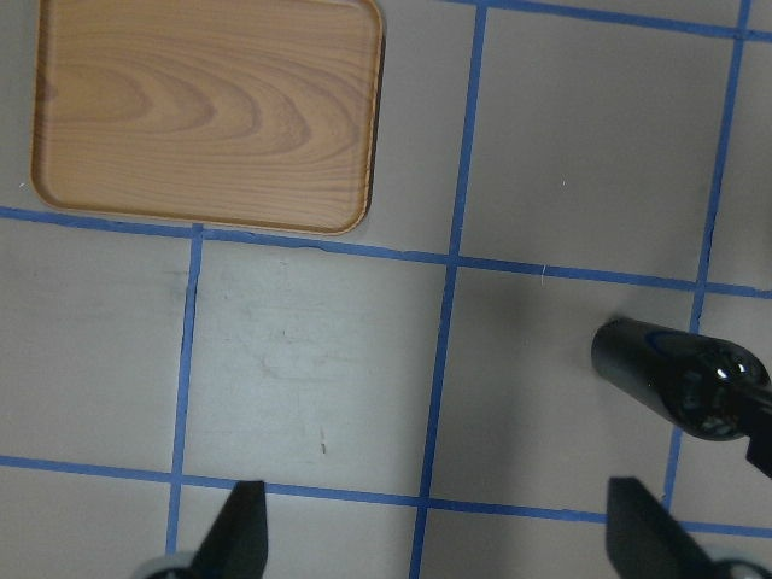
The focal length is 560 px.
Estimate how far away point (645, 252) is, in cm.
53.2
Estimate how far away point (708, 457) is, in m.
0.550
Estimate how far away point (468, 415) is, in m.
0.540
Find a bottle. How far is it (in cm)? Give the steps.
Pixel: (703, 382)
Endpoints: (674, 422), (718, 339)
Apparent size = sqrt((718 - 674)**2 + (422 - 339)**2) = 94 px
True size ~ 6.7 cm
Distance = focal length * true size / apparent size = 560 * 6.7 / 94 = 39.9 cm
